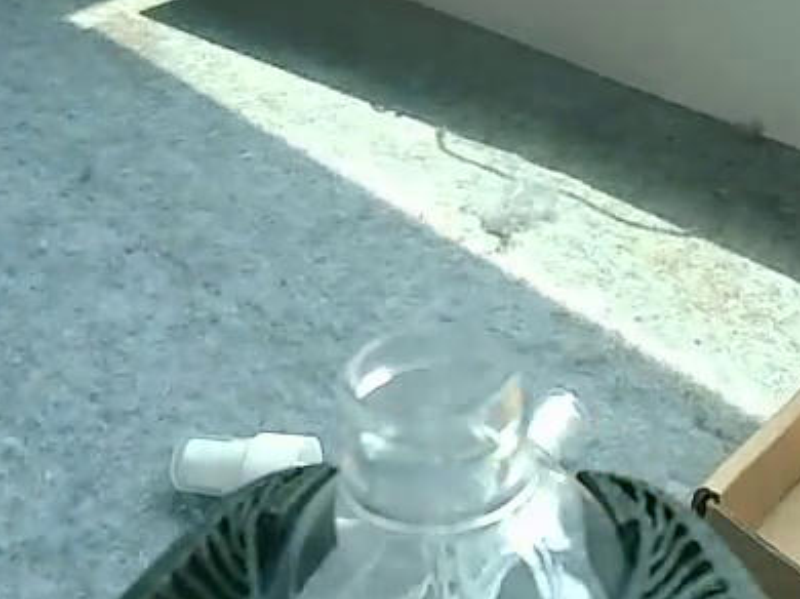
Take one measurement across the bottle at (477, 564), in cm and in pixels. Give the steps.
Actual size ≈ 4.0 cm
Opposite edges: (282, 564), (624, 564)
Size in the image = 624 − 282 = 342 px
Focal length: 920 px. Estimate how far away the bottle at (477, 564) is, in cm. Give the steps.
Depth = focal length × actual size / size in the image = 920 × 4.0 / 342 = 10.8 cm
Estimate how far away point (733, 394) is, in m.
0.330
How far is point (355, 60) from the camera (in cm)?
54.7
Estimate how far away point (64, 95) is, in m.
0.490
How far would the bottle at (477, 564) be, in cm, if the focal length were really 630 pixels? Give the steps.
Depth = focal length × actual size / size in the image = 630 × 4.0 / 342 = 7.4 cm
